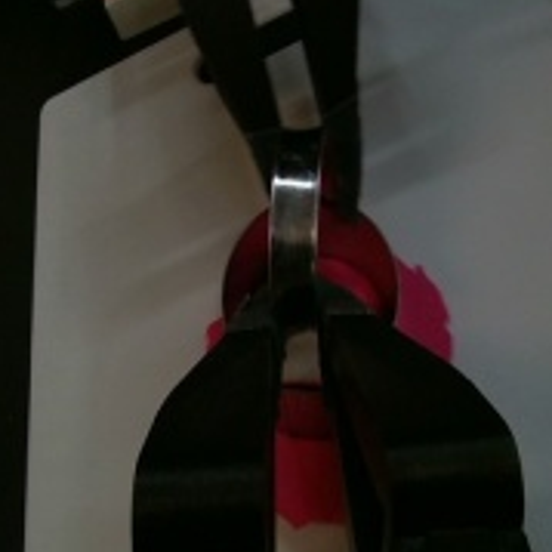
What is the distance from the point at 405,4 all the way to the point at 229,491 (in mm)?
185

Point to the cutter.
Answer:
(297,186)

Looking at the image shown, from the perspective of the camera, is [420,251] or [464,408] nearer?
[464,408]

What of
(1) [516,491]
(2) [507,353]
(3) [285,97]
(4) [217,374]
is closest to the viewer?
(1) [516,491]

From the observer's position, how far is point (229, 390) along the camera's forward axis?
0.092 m

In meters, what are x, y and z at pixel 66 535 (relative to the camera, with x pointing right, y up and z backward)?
(-0.069, -0.064, -0.160)

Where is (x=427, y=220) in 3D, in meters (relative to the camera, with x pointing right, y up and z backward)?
(0.054, 0.015, -0.171)

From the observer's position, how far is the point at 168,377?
0.560 ft

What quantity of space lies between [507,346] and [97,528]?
13.9 cm

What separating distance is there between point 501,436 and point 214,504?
4.4cm

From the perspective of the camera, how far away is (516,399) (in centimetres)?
14.7

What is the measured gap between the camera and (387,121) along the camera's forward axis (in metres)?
0.187

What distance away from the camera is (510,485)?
2.79 inches

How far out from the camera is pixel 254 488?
0.234ft

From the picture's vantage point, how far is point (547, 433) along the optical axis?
0.466 feet

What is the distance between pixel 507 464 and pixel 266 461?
0.118 feet

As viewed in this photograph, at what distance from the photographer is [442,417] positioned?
3.11 inches

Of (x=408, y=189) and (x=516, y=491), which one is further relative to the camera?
(x=408, y=189)
